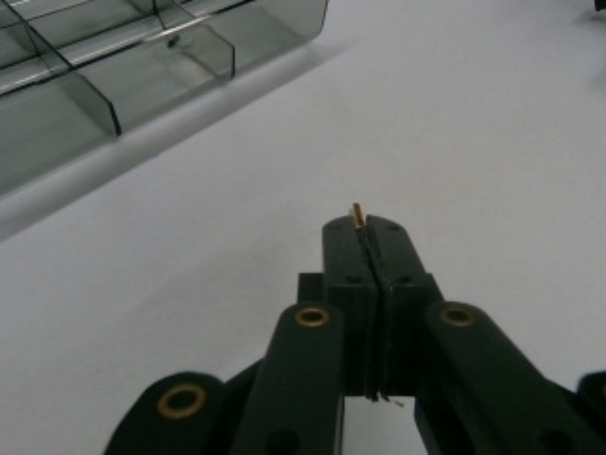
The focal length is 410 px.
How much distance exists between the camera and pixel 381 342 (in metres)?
0.080

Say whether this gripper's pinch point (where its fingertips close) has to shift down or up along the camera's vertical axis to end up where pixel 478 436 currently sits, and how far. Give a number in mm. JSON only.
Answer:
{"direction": "down", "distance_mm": 20}

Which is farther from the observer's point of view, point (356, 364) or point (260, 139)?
point (260, 139)

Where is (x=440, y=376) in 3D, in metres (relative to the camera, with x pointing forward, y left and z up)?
(0.065, -0.022, -0.024)

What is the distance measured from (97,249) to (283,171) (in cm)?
7.9

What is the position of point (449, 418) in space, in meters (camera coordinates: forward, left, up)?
(0.065, -0.024, -0.031)

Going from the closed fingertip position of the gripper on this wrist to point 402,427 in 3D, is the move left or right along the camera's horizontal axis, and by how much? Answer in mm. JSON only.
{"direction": "right", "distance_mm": 18}

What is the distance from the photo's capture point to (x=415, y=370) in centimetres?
7.8

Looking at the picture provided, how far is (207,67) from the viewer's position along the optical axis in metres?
0.202

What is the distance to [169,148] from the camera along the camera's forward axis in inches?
7.06

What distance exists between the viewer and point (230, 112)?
0.195 meters

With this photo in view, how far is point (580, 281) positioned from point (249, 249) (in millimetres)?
140

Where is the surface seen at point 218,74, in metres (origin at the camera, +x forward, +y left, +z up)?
(0.201, 0.041, 0.074)

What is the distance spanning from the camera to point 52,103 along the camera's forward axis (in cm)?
17.8

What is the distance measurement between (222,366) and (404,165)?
0.390 feet

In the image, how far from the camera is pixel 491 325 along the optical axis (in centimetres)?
6.8

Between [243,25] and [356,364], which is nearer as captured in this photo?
[356,364]

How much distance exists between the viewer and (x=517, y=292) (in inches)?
6.41

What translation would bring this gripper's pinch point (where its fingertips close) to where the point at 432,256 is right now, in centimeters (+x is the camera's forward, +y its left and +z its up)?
(5.4, -3.9, -0.5)

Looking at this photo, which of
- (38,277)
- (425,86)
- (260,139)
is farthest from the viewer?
(425,86)

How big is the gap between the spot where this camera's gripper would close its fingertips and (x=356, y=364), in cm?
3.8

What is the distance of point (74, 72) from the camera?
0.530 ft

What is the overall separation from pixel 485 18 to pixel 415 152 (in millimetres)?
146

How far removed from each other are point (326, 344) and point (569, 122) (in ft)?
0.754

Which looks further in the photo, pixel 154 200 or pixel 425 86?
pixel 425 86

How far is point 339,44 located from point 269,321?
0.548 feet

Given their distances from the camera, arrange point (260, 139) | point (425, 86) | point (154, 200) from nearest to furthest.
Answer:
point (154, 200) < point (260, 139) < point (425, 86)
